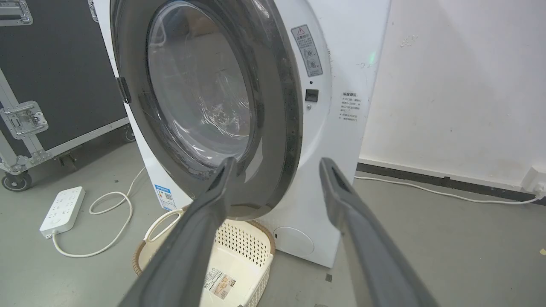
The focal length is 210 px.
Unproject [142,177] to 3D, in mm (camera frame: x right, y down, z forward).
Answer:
(-619, 121, 991)

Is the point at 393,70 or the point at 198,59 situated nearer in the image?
the point at 198,59

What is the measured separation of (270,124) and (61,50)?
115.5 cm

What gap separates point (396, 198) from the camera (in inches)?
32.54

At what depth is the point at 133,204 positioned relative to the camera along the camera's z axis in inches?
32.71

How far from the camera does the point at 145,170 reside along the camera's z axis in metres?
1.030

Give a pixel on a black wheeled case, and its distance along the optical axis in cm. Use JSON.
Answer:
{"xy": [51, 64], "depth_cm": 83.4}

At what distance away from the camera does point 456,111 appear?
2.395ft

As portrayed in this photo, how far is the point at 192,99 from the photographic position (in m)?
0.507

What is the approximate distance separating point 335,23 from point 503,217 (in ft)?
3.137

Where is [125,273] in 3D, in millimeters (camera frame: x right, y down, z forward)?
(-421, 350, 582)

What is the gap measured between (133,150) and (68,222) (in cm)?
57.9

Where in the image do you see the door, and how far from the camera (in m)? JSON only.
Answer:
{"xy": [277, 106], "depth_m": 0.246}

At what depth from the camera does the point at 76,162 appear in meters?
1.119

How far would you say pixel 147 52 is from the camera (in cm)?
44.5

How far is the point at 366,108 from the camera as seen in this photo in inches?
13.17

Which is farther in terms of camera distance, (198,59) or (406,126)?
(406,126)

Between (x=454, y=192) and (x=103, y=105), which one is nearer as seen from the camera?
(x=454, y=192)

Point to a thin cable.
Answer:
(448, 194)

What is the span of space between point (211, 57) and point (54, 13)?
0.943m
